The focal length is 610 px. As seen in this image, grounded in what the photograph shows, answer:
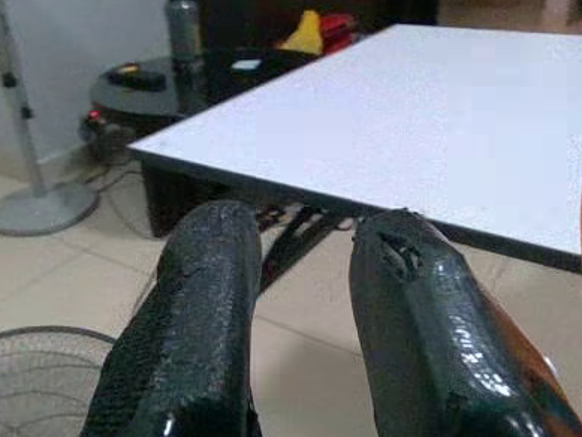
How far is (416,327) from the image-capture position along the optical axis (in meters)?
0.071

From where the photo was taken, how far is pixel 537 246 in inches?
18.01

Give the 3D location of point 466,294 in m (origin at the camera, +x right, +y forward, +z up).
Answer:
(0.020, 0.072, -0.009)

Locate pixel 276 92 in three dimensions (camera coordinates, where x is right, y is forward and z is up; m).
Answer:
(-0.021, 0.833, 0.174)

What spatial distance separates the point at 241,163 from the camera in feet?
2.072

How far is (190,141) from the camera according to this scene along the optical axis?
2.322 feet

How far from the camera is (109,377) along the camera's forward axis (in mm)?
77

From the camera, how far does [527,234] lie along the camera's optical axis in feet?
1.546

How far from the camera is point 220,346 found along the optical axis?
0.064m

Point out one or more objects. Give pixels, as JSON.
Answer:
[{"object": "table", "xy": [436, 132]}]

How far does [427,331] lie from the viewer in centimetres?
6.9
